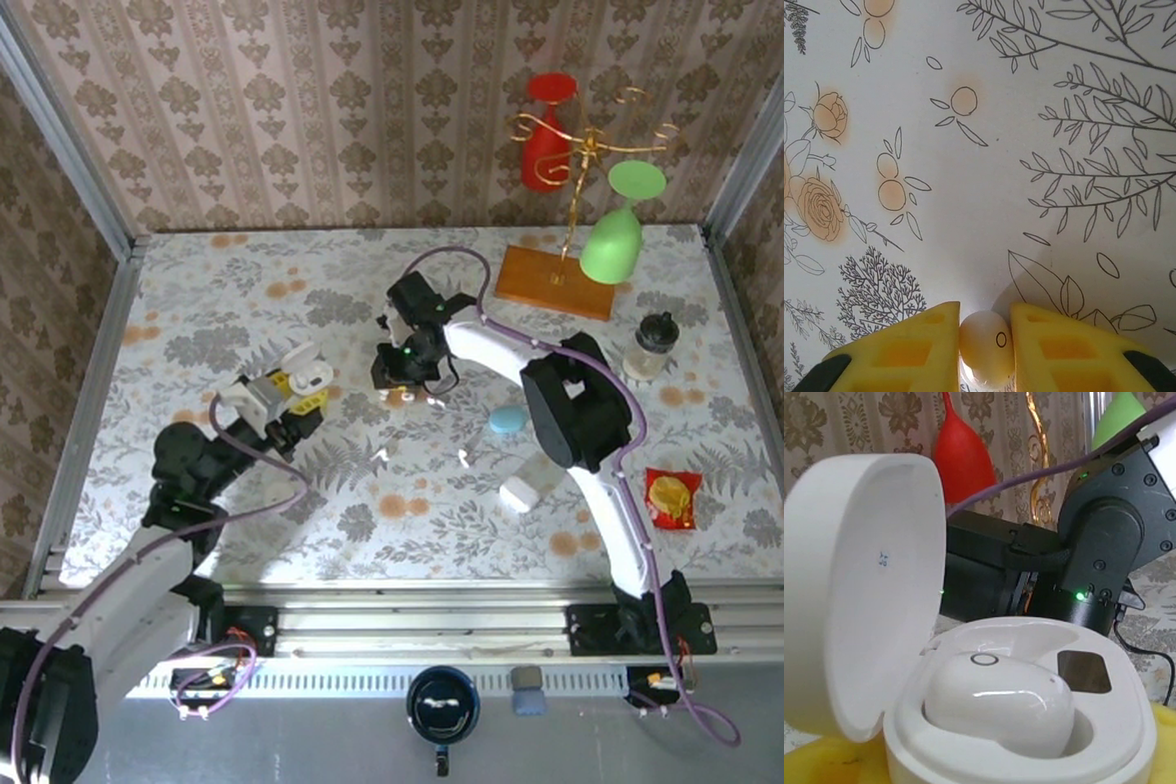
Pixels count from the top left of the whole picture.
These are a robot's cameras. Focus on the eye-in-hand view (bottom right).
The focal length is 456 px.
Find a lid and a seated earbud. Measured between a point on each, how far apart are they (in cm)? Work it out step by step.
Lid: pixel (851, 620), depth: about 6.6 cm
Seated earbud: pixel (995, 707), depth: about 5.7 cm
Gap across the image: about 2.4 cm
Depth gap = 6.6 - 5.7 = 0.9 cm
Distance = sqrt(gap across the image^2 + depth gap^2) = sqrt(2.4^2 + 0.9^2) = 2.6 cm
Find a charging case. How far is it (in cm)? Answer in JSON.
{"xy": [1106, 749], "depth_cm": 5.5}
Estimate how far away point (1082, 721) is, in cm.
6.2
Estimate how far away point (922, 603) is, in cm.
9.6
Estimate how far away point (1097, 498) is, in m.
0.25
